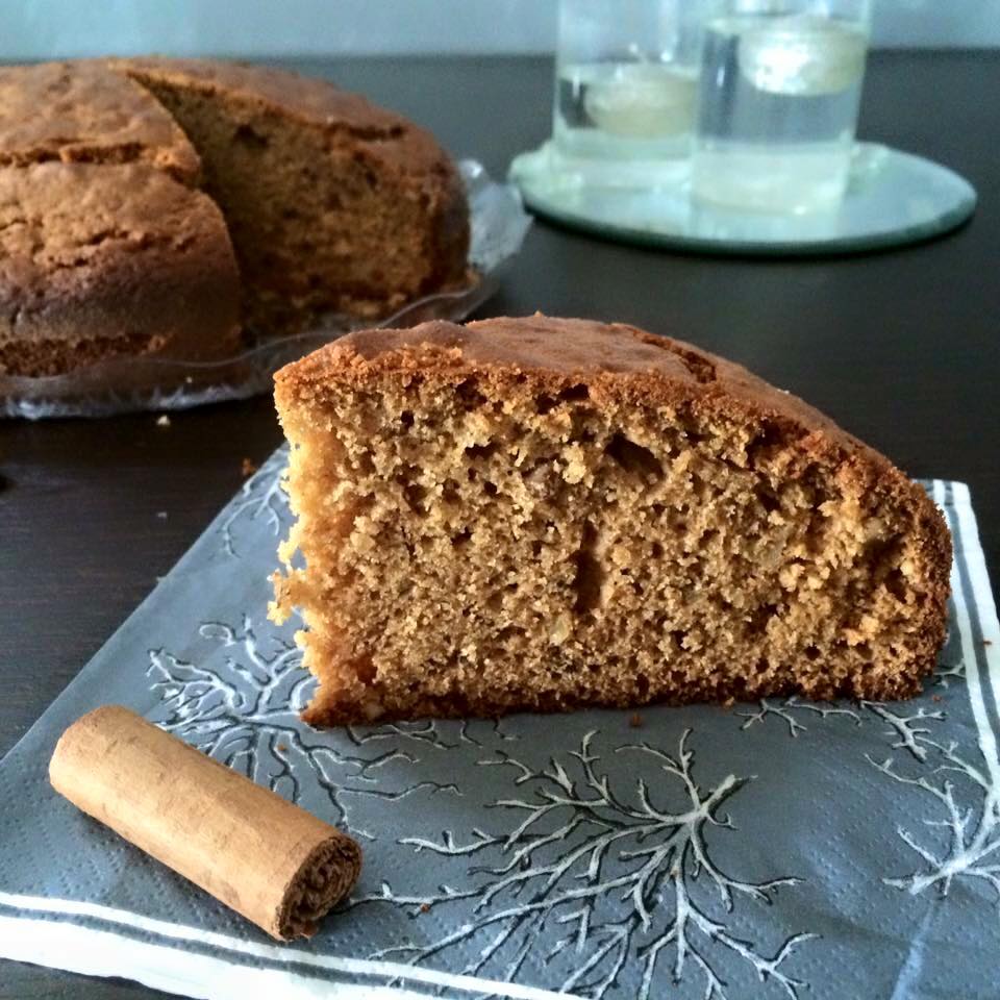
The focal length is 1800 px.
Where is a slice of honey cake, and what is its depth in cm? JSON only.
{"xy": [590, 529], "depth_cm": 29.6}
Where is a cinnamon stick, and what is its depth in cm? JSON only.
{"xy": [205, 821], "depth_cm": 26.1}
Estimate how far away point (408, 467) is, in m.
0.289
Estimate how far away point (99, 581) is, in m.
0.331
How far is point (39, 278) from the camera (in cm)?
39.4
